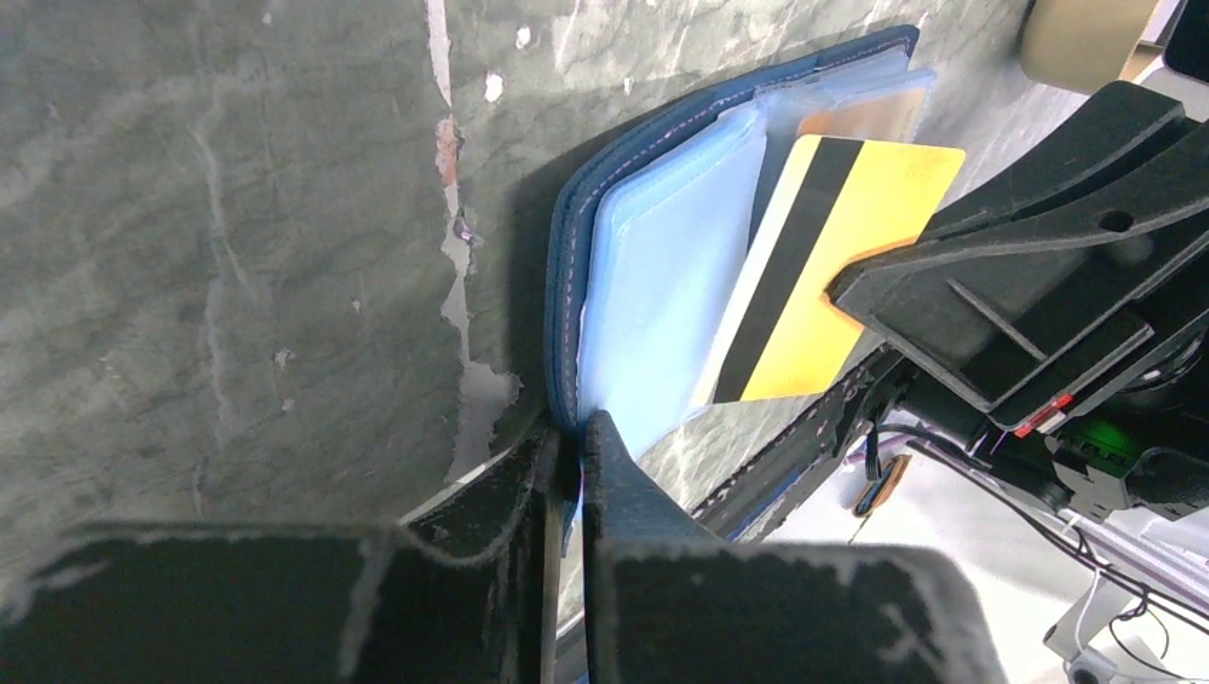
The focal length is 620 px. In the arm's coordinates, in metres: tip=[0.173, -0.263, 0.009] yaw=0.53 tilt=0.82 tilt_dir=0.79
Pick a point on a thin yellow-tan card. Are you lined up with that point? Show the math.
Thin yellow-tan card: at (849, 235)
Going straight down, the gripper lands at: (558, 403)
Gap right in the picture ≈ 0.080 m
Gap up in the picture ≈ 0.026 m
Picture right, in the arm's axes = (cos(yaw), sin(yaw)) = (cos(0.53), sin(0.53)) = (0.863, 0.506)
Picture up, in the arm's axes = (-sin(yaw), cos(yaw)) = (-0.506, 0.863)
Move = gap right × picture right + gap up × picture up = 0.080 × (0.863, 0.506) + 0.026 × (-0.506, 0.863) = (0.056, 0.063) m
Target = tip + move = (0.173, -0.263) + (0.056, 0.063) = (0.229, -0.200) m
Distance to move = √(0.056² + 0.063²) = 0.084 m
Lined up (within 0.02 m)? 0.084 ≥ 0.02, so no
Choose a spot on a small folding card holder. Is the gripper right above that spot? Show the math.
Small folding card holder: at (663, 271)
Going straight down, the gripper lands at: (558, 403)
Gap right in the picture ≈ 0.018 m
Gap up in the picture ≈ 0.037 m
Picture right, in the arm's axes = (cos(yaw), sin(yaw)) = (cos(0.53), sin(0.53)) = (0.863, 0.506)
Picture up, in the arm's axes = (-sin(yaw), cos(yaw)) = (-0.506, 0.863)
Move = gap right × picture right + gap up × picture up = 0.018 × (0.863, 0.506) + 0.037 × (-0.506, 0.863) = (-0.003, 0.041) m
Target = tip + move = (0.173, -0.263) + (-0.003, 0.041) = (0.170, -0.222) m
Distance to move = √((-0.003)² + 0.041²) = 0.041 m
Lined up (within 0.02 m)? 0.041 ≥ 0.02, so no
